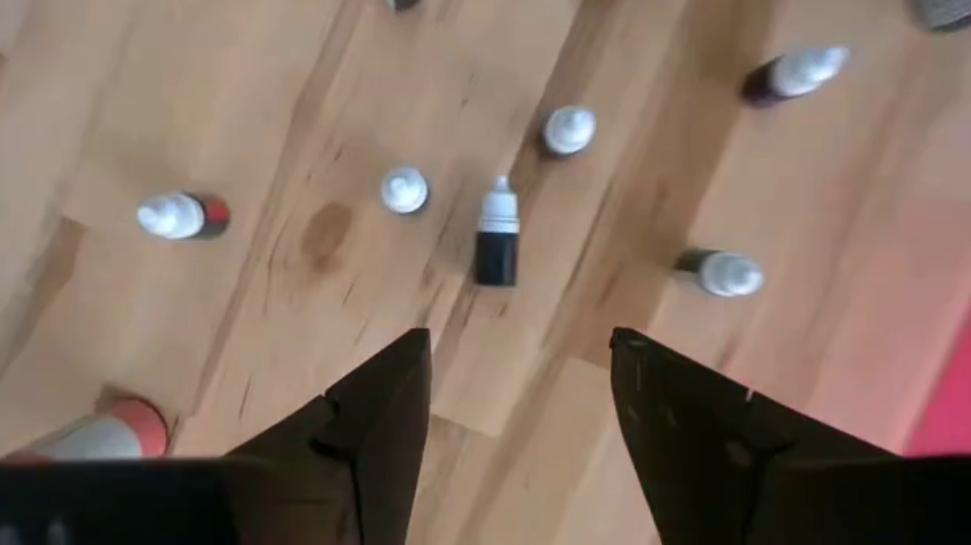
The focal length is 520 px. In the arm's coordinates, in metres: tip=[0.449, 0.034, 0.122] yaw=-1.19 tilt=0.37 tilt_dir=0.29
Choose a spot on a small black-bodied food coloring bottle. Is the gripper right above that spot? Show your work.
Small black-bodied food coloring bottle: pixel (498, 238)
Going straight down, the gripper lands at: (491, 301)
Error right in the image: about 0.001 m
Error up in the image: about 0.027 m
Image right, in the arm's axes = (cos(yaw), sin(yaw)) = (cos(-1.19), sin(-1.19)) = (0.372, -0.928)
Image up, in the arm's axes = (-sin(yaw), cos(yaw)) = (0.928, 0.372)
Move = error right * image right + error up * image up = 0.001 * (0.372, -0.928) + 0.027 * (0.928, 0.372) = (0.025, 0.009) m
Goal = tip + move = (0.449, 0.034) + (0.025, 0.009) = (0.474, 0.043) m
Length of the move = sqrt(0.025^2 + 0.009^2) = 0.027 m
Lined up (within 0.02 m)? 0.027 >= 0.02, so no
